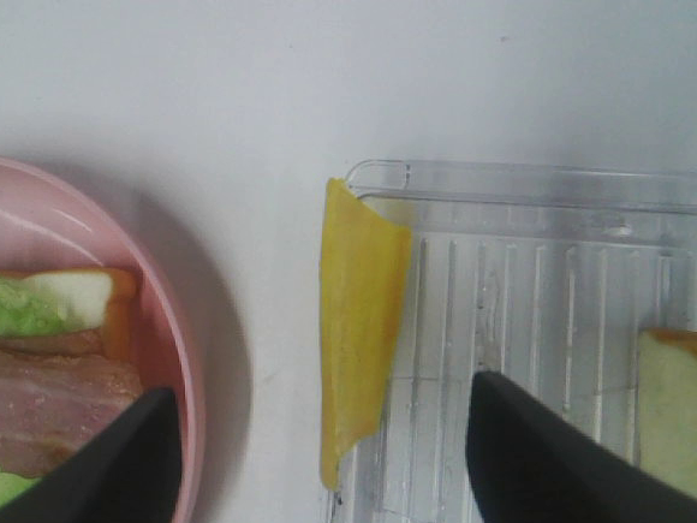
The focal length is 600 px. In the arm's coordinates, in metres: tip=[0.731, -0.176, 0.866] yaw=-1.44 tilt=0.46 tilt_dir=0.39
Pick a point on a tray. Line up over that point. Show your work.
Tray: at (543, 265)
Going straight down, the gripper lands at: (332, 389)
Error right in the picture ≈ 0.075 m
Error up in the picture ≈ 0.040 m
Picture right, in the arm's axes = (cos(yaw), sin(yaw)) = (cos(-1.44), sin(-1.44)) = (0.130, -0.991)
Picture up, in the arm's axes = (-sin(yaw), cos(yaw)) = (0.991, 0.130)
Move = error right · picture right + error up · picture up = 0.075 · (0.130, -0.991) + 0.040 · (0.991, 0.130) = (0.049, -0.069) m
Goal = tip + move = (0.731, -0.176) + (0.049, -0.069) = (0.780, -0.245) m
Length of the move = √(0.049² + (-0.069)²) = 0.085 m
Lined up before the move (within 0.02 m)? 0.085 ≥ 0.02, so no
